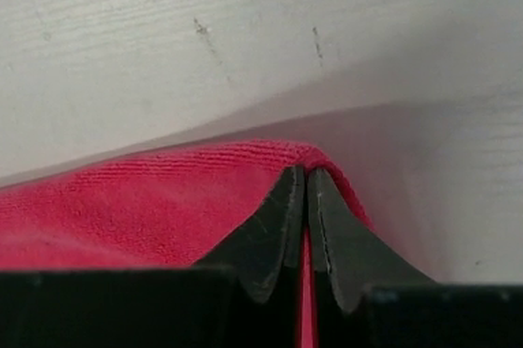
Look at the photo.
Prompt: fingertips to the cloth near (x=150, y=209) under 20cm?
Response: Yes.

